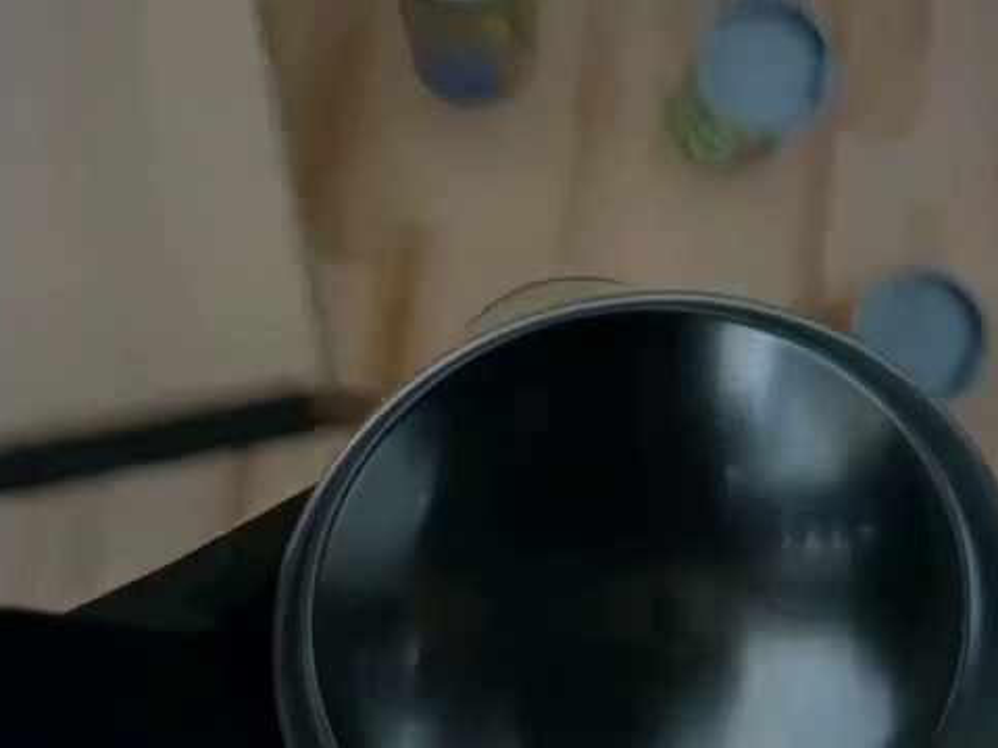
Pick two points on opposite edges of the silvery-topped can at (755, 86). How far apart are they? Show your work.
Physical size ≈ 5.8 cm
Endpoints: (700, 54), (809, 119)
Size in pixels = √((809 − 700)² + (119 − 54)²) = 127 px
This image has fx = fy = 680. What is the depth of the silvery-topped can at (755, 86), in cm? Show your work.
Depth = focal length × physical size / size in pixels = 680 × 5.8 / 127 = 31.1 cm
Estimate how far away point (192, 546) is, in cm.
33.3
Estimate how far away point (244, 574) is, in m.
0.07
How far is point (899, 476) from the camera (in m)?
0.07
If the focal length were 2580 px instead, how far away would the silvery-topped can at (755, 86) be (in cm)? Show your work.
Depth = focal length × physical size / size in pixels = 2580 × 5.8 / 127 = 117.8 cm
